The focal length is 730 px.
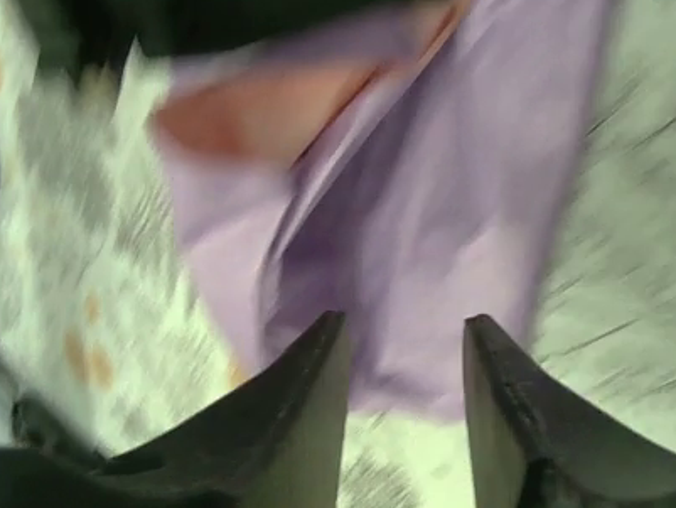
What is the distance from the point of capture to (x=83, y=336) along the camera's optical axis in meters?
0.49

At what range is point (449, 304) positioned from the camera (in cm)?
22.5

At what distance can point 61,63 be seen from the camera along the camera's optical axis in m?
0.17

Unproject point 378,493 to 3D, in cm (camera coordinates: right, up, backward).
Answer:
(1.6, -9.3, -28.4)

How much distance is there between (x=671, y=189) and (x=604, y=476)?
0.12 m

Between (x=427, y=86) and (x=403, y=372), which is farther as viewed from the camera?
(x=403, y=372)

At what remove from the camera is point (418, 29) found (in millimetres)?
202

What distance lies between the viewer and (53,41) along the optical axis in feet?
0.55

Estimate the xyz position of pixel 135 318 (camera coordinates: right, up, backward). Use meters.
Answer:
(-0.112, -0.036, -0.421)

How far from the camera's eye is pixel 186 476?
6.9 centimetres

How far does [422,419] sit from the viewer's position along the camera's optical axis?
255 mm

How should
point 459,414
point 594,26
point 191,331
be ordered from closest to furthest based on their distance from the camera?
point 594,26 → point 459,414 → point 191,331

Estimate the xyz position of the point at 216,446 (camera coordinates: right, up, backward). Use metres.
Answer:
(-0.013, -0.021, -0.082)

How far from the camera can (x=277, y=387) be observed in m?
0.10

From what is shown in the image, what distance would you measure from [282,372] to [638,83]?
11.9 centimetres

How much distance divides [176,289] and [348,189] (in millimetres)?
164

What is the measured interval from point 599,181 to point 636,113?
0.02 meters

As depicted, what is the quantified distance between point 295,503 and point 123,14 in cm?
13.4

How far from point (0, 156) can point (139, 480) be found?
1.757ft

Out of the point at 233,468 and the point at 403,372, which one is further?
the point at 403,372

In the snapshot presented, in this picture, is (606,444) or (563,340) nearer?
(606,444)

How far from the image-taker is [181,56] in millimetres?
189

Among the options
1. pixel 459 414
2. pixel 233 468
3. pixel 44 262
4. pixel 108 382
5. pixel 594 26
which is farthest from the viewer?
pixel 44 262
